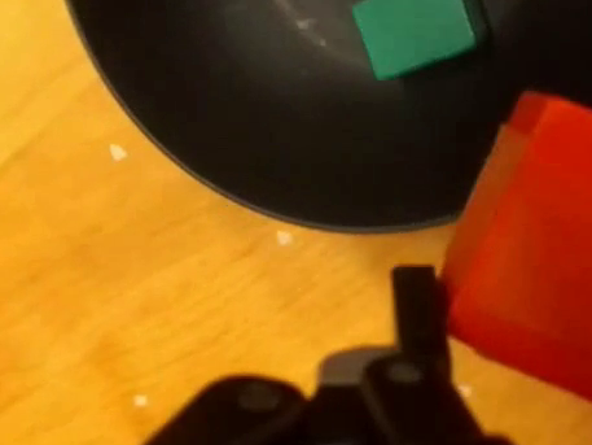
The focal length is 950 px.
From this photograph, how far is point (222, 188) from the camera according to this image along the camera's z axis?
11.06 inches

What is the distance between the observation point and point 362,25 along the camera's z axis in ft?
0.966

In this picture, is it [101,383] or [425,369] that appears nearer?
[425,369]

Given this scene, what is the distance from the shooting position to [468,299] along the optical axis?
0.468 ft

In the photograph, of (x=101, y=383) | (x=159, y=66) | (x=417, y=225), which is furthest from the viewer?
(x=101, y=383)

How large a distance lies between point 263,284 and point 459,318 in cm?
21.3

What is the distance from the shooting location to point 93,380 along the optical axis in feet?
1.267

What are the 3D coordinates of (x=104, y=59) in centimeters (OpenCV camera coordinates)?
(-5.6, -4.8, 28.9)

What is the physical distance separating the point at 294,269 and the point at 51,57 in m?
0.118

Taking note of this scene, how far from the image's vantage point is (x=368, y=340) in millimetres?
344

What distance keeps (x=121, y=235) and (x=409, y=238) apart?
0.366 ft

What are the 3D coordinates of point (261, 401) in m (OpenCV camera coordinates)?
(-0.004, 0.022, 0.116)

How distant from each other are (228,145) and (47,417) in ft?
0.546

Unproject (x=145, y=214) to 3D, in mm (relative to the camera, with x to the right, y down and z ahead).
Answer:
(-56, -3, 362)

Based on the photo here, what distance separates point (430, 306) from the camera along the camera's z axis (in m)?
0.146

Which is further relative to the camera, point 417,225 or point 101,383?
point 101,383

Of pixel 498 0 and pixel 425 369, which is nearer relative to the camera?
pixel 425 369

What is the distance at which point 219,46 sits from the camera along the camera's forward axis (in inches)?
12.48

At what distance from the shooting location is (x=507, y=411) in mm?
334

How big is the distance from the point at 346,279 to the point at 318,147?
0.195 feet

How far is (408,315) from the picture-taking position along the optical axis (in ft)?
0.473

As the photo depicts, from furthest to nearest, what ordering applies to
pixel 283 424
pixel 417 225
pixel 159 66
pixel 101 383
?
1. pixel 101 383
2. pixel 159 66
3. pixel 417 225
4. pixel 283 424
